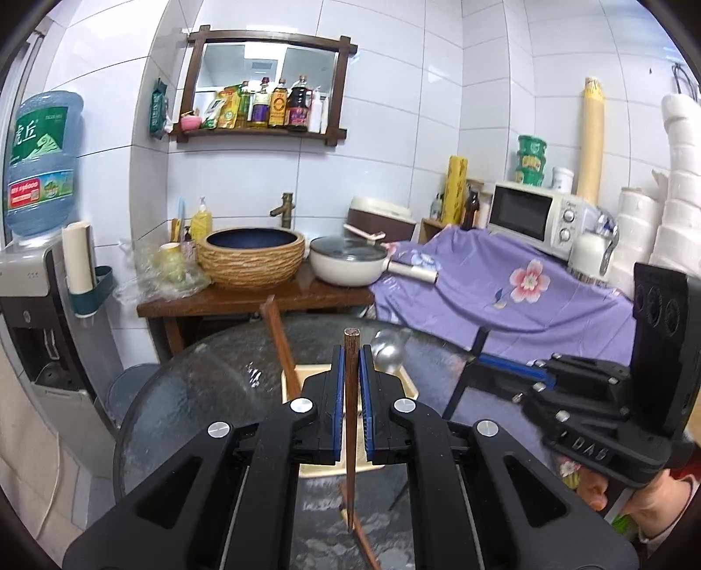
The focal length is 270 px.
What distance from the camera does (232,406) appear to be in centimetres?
39.9

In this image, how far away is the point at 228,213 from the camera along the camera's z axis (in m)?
1.056

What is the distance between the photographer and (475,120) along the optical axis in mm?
1161

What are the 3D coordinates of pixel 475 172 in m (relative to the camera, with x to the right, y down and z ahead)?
(0.664, -0.590, 1.236)

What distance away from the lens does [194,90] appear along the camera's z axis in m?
0.767

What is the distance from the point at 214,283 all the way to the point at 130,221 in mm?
355

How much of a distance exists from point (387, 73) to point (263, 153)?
73.9 centimetres

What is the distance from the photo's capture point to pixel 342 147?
1.125 m

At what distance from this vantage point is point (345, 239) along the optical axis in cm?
103.2

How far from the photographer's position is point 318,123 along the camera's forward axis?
3.187ft

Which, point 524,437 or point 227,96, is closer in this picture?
point 524,437

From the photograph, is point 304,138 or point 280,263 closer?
point 280,263

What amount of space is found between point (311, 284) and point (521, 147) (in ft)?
3.546

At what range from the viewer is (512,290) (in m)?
0.858

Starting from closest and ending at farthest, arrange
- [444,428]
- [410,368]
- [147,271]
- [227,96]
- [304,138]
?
1. [444,428]
2. [410,368]
3. [147,271]
4. [227,96]
5. [304,138]

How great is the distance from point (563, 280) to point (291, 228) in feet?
3.654

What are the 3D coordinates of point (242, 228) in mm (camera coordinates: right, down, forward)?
(-434, -223, 1024)
